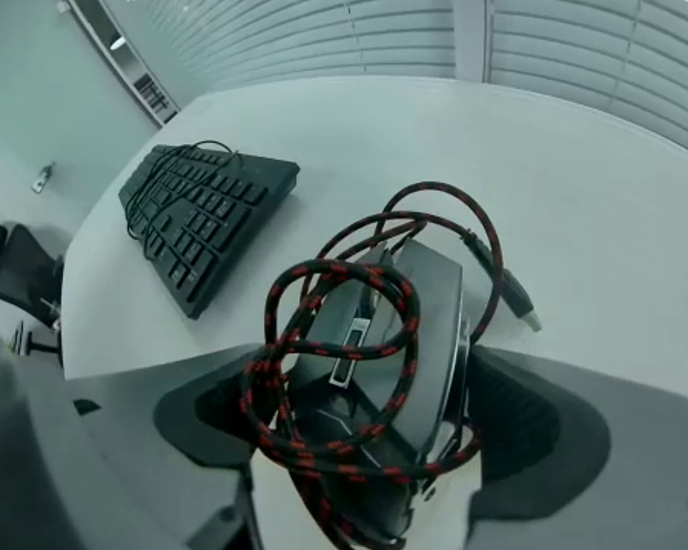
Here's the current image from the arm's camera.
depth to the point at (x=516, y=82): 182 millimeters
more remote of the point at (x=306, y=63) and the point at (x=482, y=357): the point at (x=306, y=63)
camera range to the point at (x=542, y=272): 140 millimeters
